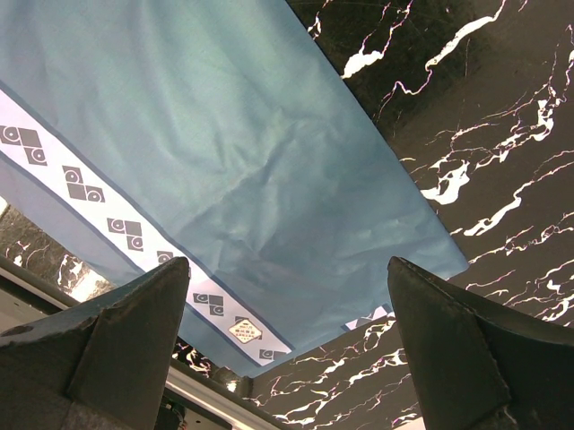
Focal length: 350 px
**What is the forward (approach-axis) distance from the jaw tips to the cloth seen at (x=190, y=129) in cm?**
14.6 centimetres.

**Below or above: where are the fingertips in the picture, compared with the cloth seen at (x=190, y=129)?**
Below.

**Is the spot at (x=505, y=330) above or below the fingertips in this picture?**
Below.

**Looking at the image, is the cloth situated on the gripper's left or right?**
Left.

